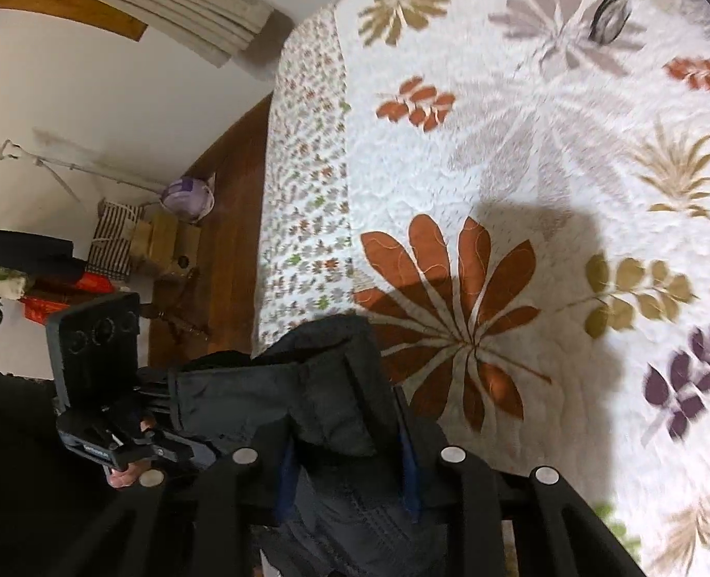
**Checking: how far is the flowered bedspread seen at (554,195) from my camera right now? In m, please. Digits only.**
0.184

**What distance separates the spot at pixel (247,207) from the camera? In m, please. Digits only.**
1.392

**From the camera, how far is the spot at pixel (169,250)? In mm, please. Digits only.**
1467

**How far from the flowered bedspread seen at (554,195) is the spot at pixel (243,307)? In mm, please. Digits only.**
1238

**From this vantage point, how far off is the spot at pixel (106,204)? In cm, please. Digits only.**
123.5

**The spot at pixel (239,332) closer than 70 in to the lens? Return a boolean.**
true

